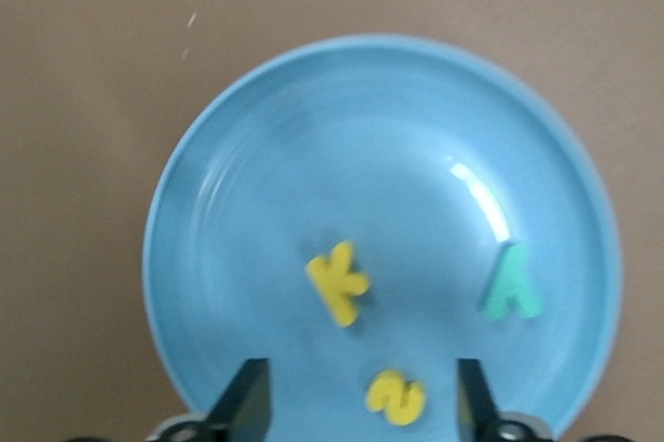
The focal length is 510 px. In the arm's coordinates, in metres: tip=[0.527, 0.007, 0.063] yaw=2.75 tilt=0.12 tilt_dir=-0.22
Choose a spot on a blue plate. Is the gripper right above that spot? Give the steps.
Blue plate: at (399, 146)
Going straight down, the gripper lands at: (389, 309)
Gap right in the image ≈ 0.006 m
Gap up in the image ≈ 0.075 m
Image right, in the arm's axes = (cos(yaw), sin(yaw)) = (cos(2.75), sin(2.75)) = (-0.924, 0.382)
Image up, in the arm's axes = (-sin(yaw), cos(yaw)) = (-0.382, -0.924)
Move = gap right * image right + gap up * image up = 0.006 * (-0.924, 0.382) + 0.075 * (-0.382, -0.924) = (-0.034, -0.067) m
New position = tip + move = (0.527, 0.007) + (-0.034, -0.067) = (0.493, -0.060) m
Distance to move = sqrt((-0.034)^2 + (-0.067)^2) = 0.075 m
Lined up (within 0.02 m)? 0.075 >= 0.02, so no
